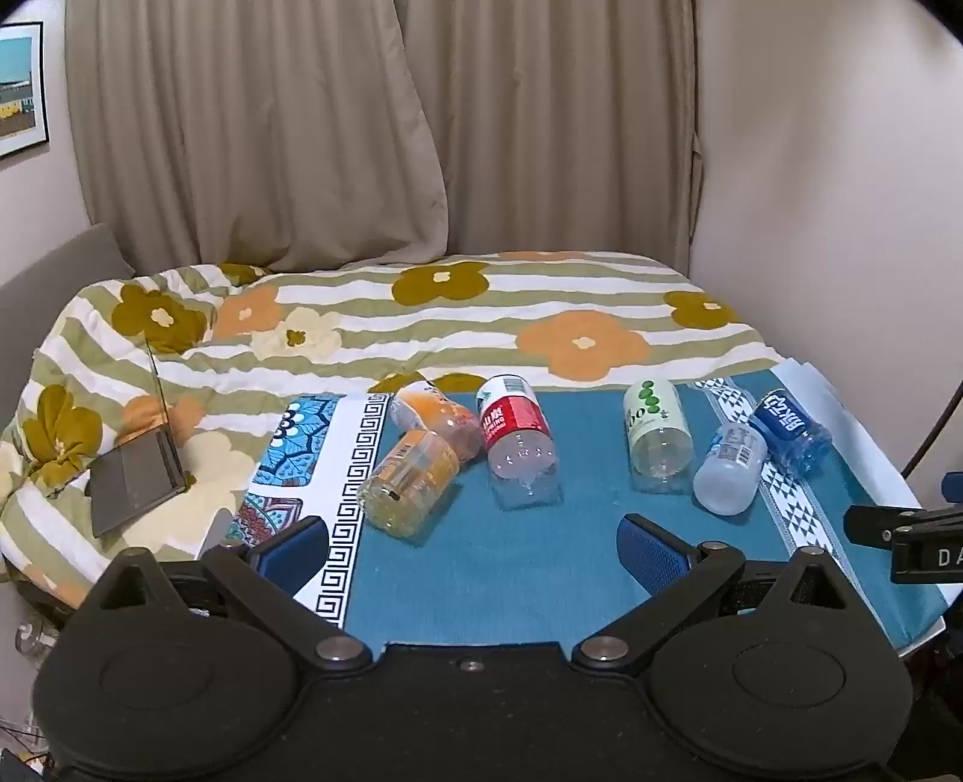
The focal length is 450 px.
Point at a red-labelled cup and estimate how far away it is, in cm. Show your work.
Pixel: (519, 440)
Edge pixels: (486, 446), (551, 433)
Size in pixels = sqrt((551 - 486)^2 + (446 - 433)^2) = 66 px
True size ≈ 5.8 cm
Distance from the camera = focal length * true size / size in pixels = 450 * 5.8 / 66 = 39.5 cm
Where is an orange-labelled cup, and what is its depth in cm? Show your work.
Pixel: (411, 482)
Edge pixels: (378, 528), (440, 437)
Size in pixels = sqrt((440 - 378)^2 + (528 - 437)^2) = 110 px
True size ≈ 9.5 cm
Distance from the camera = focal length * true size / size in pixels = 450 * 9.5 / 110 = 38.9 cm
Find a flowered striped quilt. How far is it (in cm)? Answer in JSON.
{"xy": [422, 313], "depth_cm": 108.5}
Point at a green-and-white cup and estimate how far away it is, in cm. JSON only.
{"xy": [656, 435], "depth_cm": 38.2}
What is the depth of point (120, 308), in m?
0.914
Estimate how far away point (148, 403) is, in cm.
82.9
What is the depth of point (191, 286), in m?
1.230
